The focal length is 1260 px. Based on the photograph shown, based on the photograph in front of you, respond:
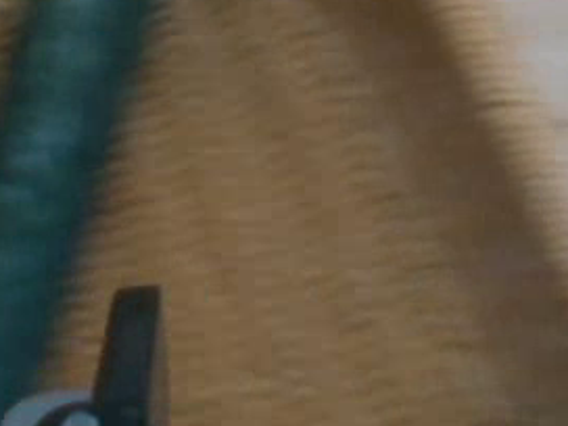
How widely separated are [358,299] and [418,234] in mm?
24

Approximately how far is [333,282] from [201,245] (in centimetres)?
4.0

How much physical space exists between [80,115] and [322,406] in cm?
10.2

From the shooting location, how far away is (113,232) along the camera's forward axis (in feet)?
1.211

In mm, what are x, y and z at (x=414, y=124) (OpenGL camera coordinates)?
(35, 24, -343)

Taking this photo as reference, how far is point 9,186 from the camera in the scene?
1.072 feet

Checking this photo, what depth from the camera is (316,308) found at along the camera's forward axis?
1.153ft

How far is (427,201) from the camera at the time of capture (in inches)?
13.47

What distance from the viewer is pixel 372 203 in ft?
1.140

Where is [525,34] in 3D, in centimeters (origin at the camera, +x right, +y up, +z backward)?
(6.5, 4.8, -34.1)

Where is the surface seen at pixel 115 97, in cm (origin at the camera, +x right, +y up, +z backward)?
(-4.5, 3.1, -33.8)

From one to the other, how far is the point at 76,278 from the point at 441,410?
0.103 meters

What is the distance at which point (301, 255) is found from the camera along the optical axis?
1.159 feet

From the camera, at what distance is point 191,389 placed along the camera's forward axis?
36.1cm

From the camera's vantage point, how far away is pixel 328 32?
35.2 cm

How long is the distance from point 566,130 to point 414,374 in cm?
7.6

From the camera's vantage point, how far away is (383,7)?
342 mm

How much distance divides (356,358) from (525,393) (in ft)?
0.149
